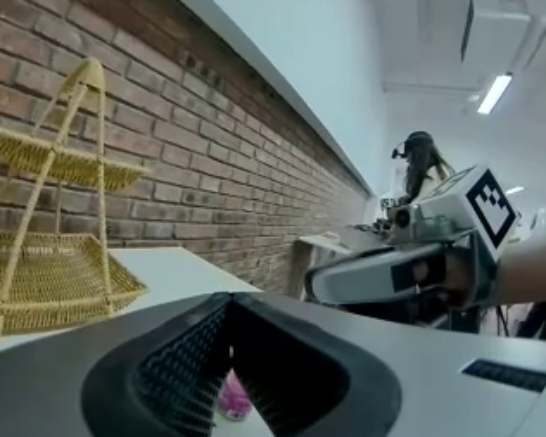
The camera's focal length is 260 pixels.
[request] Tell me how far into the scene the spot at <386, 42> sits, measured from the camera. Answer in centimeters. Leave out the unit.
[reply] 273
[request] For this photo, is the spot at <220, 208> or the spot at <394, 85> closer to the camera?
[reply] spot at <220, 208>
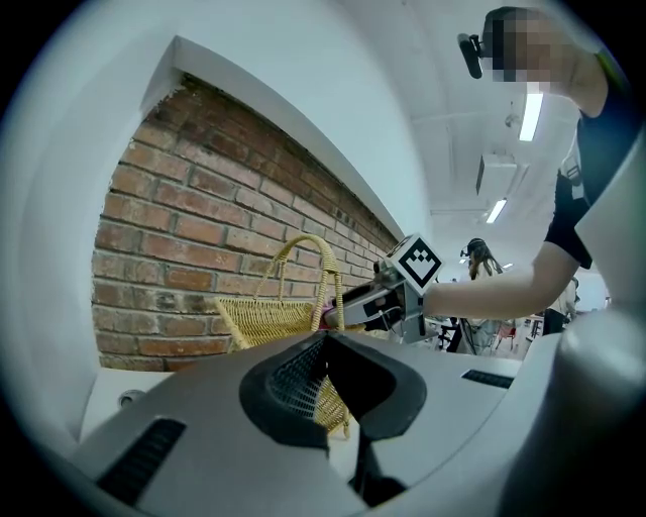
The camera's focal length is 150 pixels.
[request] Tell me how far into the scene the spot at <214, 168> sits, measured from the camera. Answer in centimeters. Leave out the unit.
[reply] 30
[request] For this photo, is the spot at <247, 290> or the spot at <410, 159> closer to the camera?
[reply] spot at <247, 290>
